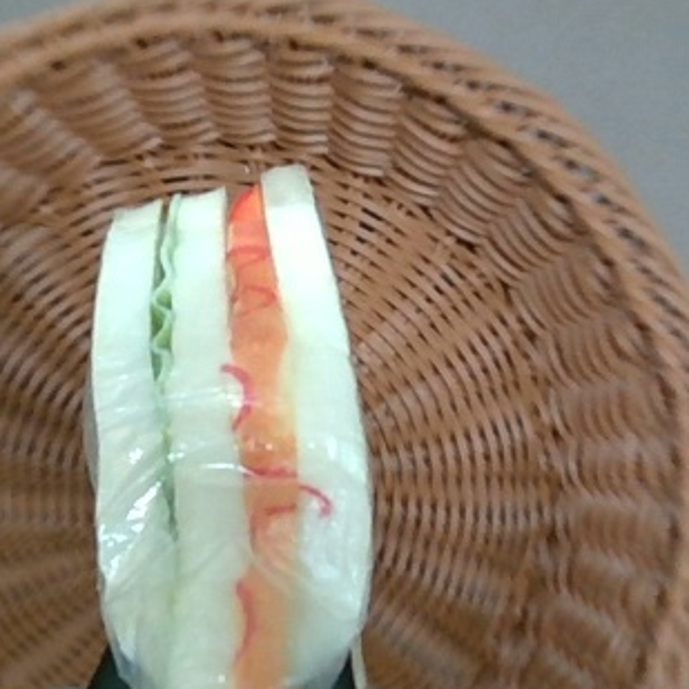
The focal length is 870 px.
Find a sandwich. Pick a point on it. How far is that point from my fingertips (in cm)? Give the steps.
Where the fingertips would meet: pixel (238, 652), depth ≈ 16.3 cm
Sandwich: pixel (233, 500), depth ≈ 13.9 cm
Ahead = object depth − fingertip depth = 13.9 − 16.3 = -2.4 cm
Right of the fingertips ≈ 0.1 cm
Down from the fingertips ≈ -3.2 cm
Total distance = √(ahead² + right² + down²) = √((-2.4)² + 0.1² + (-3.2)²) = 4.0 cm
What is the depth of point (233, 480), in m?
0.140
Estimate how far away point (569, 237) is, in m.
0.247
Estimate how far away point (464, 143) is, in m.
0.249
